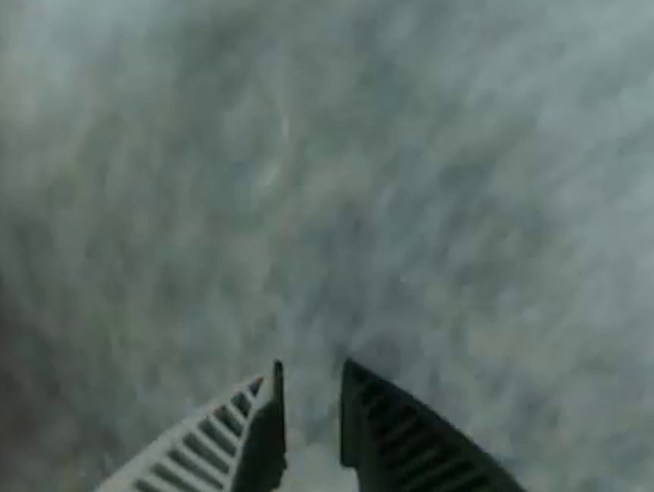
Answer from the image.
**Question:** depth of the point at (94, 272)
A. 12.9 centimeters
B. 3.1 centimeters
C. 5.0 centimeters
D. 8.0 centimeters
**Answer:** A. 12.9 centimeters

**Question:** what depth is the point at (25, 47) at
A. 32.1 centimeters
B. 12.1 centimeters
C. 52.2 centimeters
D. 19.7 centimeters
**Answer:** B. 12.1 centimeters

**Question:** How far from the camera would you say the point at (37, 331) is?
A. 13.5 centimeters
B. 30.6 centimeters
C. 20.3 centimeters
D. 46.1 centimeters
**Answer:** A. 13.5 centimeters

**Question:** Report the depth value at the point at (519, 28).
A. 5.7 centimeters
B. 18.9 centimeters
C. 10.4 centimeters
**Answer:** C. 10.4 centimeters

**Question:** What's the distance from my viewpoint to the point at (380, 12)?
A. 10.7 centimeters
B. 2.2 centimeters
C. 3.8 centimeters
D. 6.4 centimeters
**Answer:** A. 10.7 centimeters

**Question:** What is the depth value of the point at (413, 353)?
A. 12.0 centimeters
B. 6.1 centimeters
C. 3.1 centimeters
**Answer:** A. 12.0 centimeters

